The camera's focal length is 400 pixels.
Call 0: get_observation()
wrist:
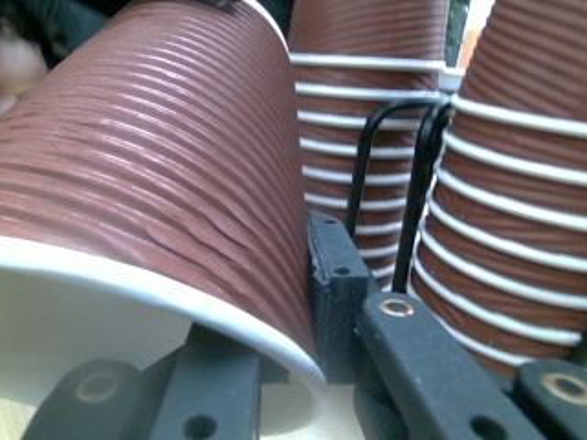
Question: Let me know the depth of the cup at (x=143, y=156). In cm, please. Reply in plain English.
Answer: That's 6 centimeters.

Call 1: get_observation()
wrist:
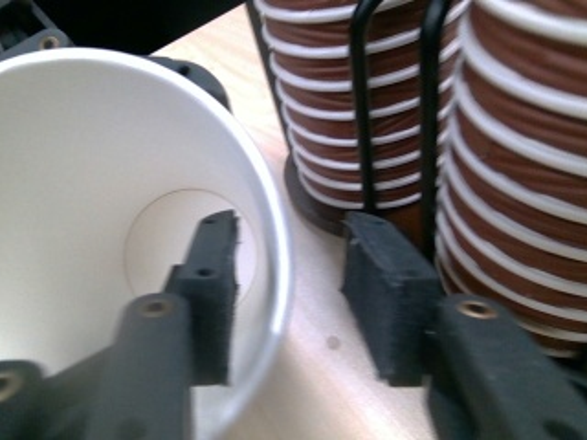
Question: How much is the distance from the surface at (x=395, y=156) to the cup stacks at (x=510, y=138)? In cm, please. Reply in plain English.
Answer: Just about 9 centimeters.

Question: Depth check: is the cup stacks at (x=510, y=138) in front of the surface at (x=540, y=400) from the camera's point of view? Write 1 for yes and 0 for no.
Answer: 0

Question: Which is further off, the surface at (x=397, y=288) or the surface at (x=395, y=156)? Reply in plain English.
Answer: It would be the surface at (x=395, y=156).

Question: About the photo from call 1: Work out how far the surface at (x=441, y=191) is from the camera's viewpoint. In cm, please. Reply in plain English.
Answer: Its depth is about 15 centimeters.

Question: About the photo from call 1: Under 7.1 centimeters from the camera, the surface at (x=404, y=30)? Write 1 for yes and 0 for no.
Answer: 0

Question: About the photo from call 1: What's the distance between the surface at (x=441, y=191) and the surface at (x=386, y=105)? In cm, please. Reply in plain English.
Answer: Estimated: 4 centimeters.

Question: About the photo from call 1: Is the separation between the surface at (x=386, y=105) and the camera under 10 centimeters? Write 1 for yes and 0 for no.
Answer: 0

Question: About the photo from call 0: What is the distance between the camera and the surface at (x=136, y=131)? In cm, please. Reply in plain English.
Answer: 6 centimeters from the camera.

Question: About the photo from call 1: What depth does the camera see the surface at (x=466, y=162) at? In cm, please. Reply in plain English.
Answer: 12 centimeters or so.

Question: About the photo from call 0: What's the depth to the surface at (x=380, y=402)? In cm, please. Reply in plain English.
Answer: I'd say 7 centimeters.

